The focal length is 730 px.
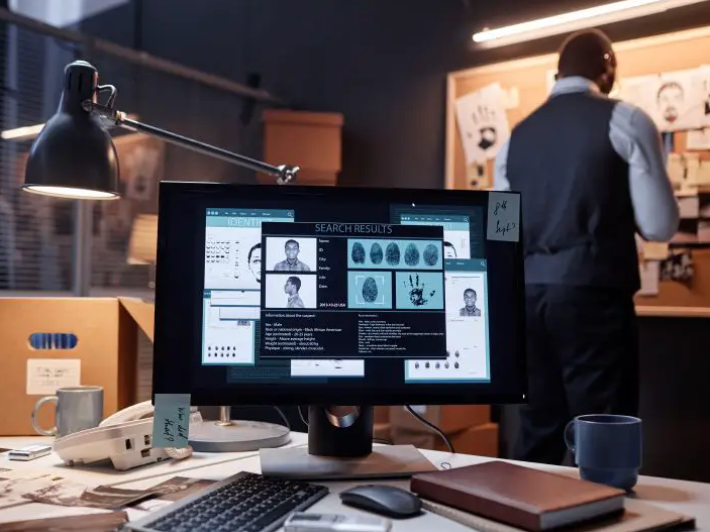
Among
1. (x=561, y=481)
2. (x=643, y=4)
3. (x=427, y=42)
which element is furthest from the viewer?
(x=427, y=42)

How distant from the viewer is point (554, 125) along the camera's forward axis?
210 centimetres

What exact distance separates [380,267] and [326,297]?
0.31ft

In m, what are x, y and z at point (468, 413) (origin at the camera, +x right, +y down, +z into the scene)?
(0.44, 0.57, 2.84)

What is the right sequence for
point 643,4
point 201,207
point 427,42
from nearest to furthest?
point 201,207 → point 643,4 → point 427,42

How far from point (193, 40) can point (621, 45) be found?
2387 millimetres

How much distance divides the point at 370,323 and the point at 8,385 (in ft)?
2.43

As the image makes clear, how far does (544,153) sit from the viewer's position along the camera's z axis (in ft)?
6.89

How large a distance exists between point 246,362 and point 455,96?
93.9 inches

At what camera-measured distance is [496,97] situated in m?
3.05

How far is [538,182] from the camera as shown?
2.10 m

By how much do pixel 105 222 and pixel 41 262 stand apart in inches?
13.3

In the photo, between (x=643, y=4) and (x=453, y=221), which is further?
(x=643, y=4)

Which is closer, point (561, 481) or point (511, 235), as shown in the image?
point (561, 481)

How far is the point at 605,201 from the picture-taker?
201 cm

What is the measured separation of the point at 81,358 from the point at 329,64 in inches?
102

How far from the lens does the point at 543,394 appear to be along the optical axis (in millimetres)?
1957

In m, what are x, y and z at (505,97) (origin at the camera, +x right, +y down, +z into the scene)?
(0.62, -0.70, 3.02)

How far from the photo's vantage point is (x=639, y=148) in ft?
6.54

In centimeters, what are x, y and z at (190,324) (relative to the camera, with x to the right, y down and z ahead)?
(-24, 9, 107)

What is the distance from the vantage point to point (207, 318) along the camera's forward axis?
1.07 meters

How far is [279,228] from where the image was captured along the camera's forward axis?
3.65ft
